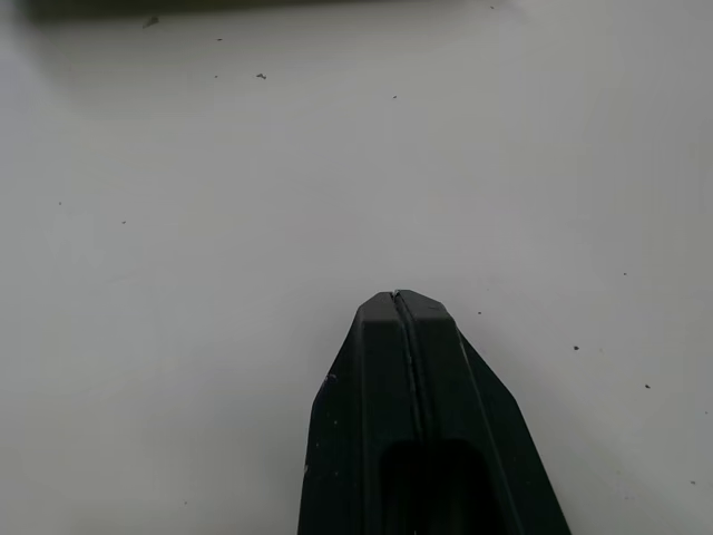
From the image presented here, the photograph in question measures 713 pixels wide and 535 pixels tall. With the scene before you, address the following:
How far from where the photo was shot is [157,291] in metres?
0.104

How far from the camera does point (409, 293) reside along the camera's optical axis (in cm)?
9.4

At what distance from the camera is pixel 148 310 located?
10.0 cm

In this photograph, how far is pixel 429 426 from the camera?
6.0 centimetres

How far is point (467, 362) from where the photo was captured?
67 millimetres

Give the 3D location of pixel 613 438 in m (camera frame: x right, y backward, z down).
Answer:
(0.056, -0.093, 0.037)

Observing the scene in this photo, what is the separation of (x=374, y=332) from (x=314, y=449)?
0.020 m

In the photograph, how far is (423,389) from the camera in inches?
2.54

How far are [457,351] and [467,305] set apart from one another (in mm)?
39

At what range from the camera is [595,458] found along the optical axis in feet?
0.299

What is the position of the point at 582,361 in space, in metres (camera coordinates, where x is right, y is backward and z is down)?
(0.054, -0.101, 0.022)

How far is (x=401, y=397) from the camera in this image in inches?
2.51

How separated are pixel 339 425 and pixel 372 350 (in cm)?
1.2

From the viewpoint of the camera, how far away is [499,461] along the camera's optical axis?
0.057 metres

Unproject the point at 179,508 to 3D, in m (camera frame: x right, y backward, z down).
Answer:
(-0.034, -0.086, 0.048)

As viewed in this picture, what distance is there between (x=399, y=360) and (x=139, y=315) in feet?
0.207
